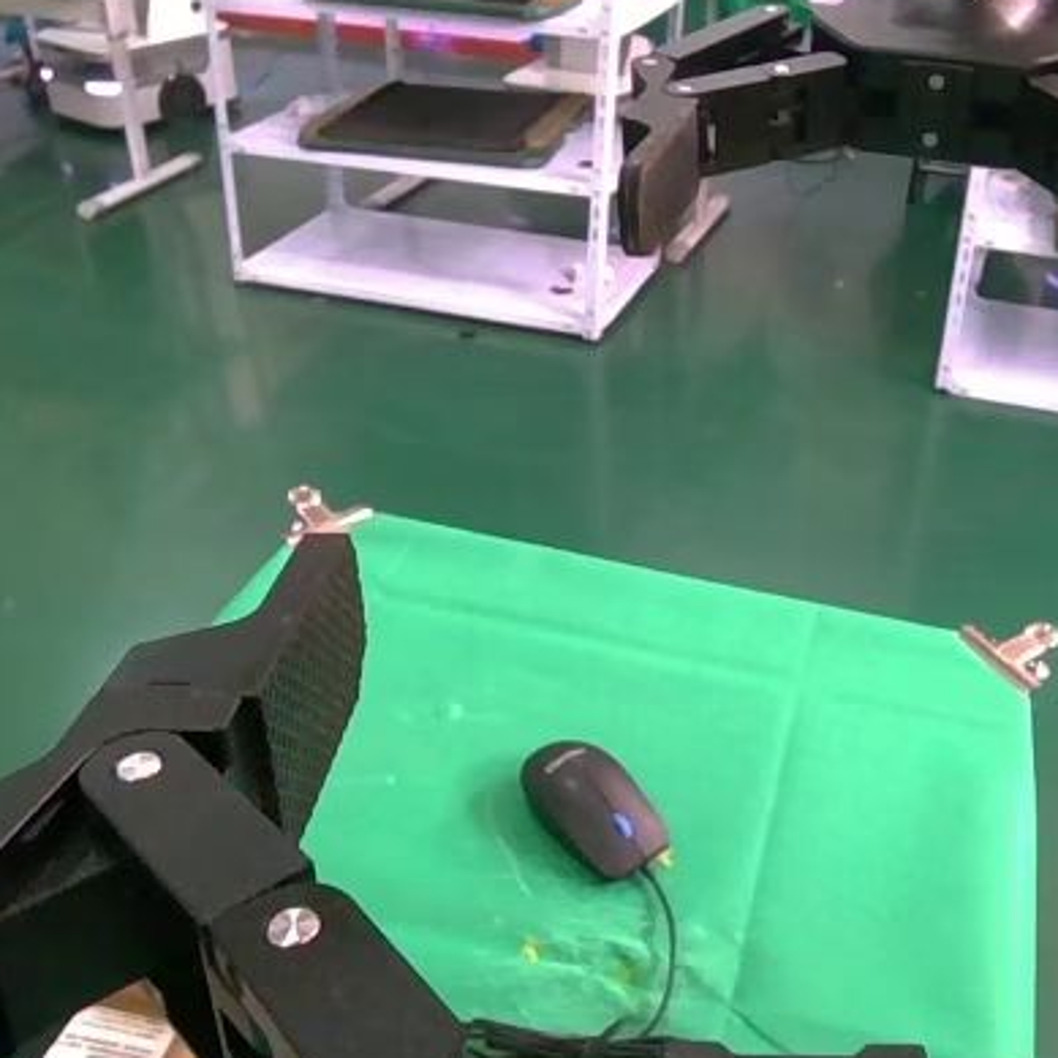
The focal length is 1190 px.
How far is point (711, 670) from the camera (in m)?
0.856
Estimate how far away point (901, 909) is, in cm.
69.0
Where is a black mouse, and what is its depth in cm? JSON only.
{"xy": [586, 798], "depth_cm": 69.5}
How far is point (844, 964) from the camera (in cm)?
65.6
